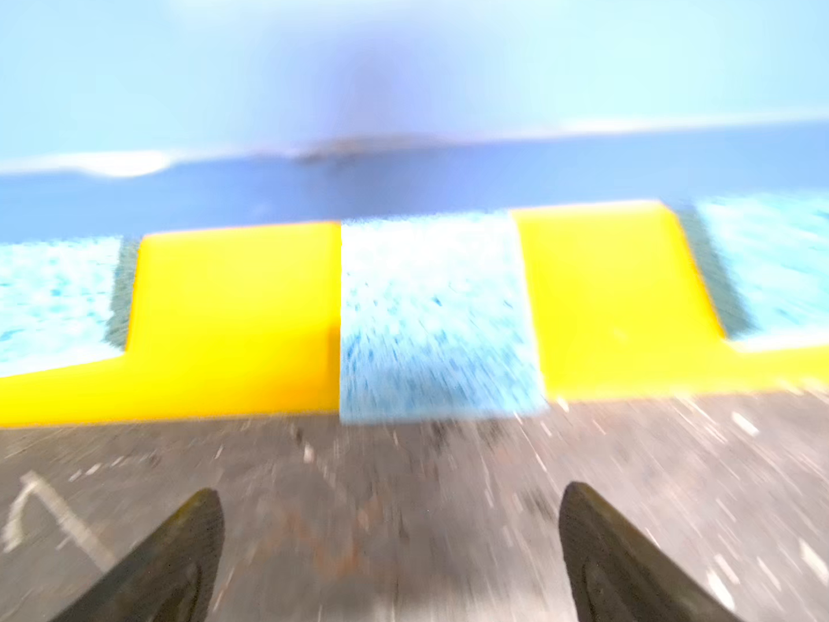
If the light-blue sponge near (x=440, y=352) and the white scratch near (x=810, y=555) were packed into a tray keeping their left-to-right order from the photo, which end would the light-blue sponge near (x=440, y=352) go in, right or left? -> Left.
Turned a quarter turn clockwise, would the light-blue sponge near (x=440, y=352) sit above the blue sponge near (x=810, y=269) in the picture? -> Yes.
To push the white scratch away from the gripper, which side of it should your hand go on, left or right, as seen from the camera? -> Left.
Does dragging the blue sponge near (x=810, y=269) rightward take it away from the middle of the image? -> Yes.
